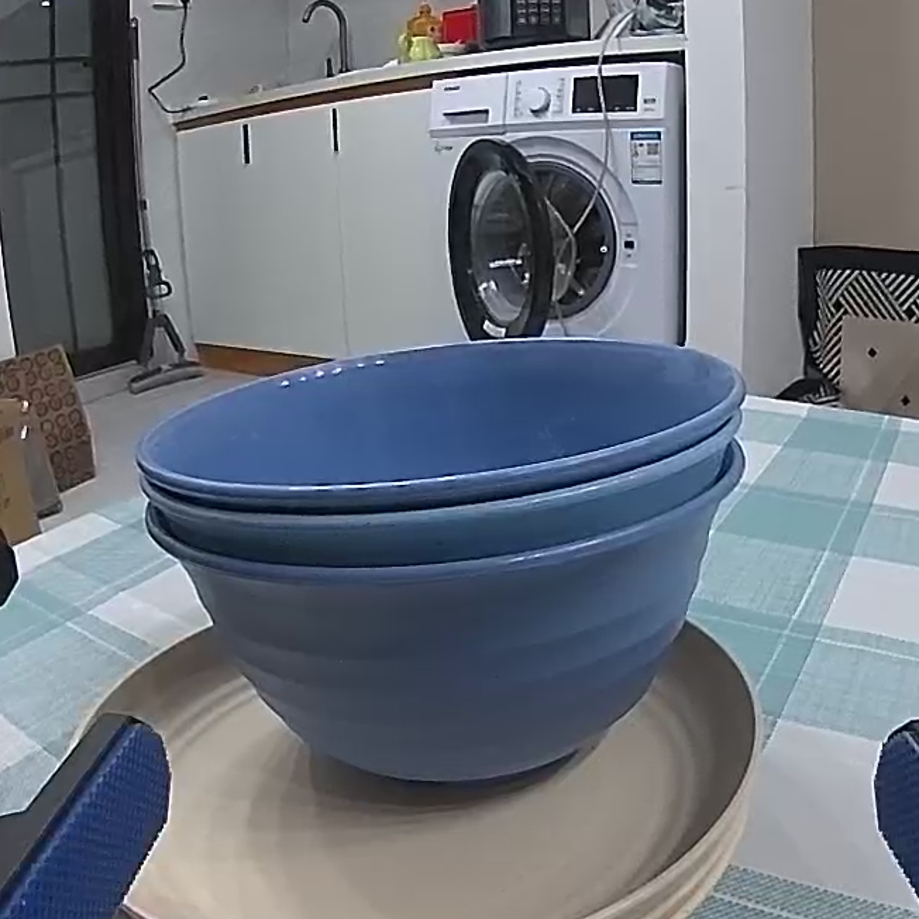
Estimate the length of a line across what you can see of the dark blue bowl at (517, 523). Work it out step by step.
Actual size ≈ 12.3 cm
Edges: (178, 537), (720, 477)
Apparent size = √((720 - 178)² + (537 - 477)²) = 545 px
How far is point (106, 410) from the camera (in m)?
2.429
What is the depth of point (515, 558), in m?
0.168
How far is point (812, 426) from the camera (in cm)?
60.0
